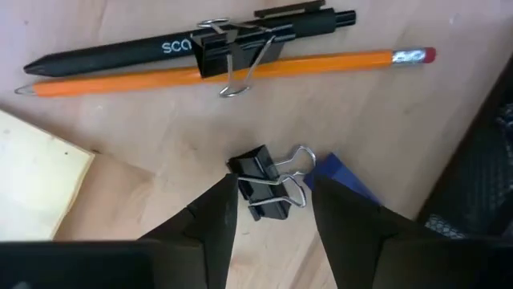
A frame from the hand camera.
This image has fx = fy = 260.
wrist-cam gripper alignment to the blue eraser (centimetres; positive means right and down) = (+2.6, -0.1)
the black pen vs the small black binder clip located at (260, 179) nearest fingers = small black binder clip
move to the orange pencil in tool frame (centimetres; use signs: + is right and down and forward) = (+4.1, -5.0, +2.5)
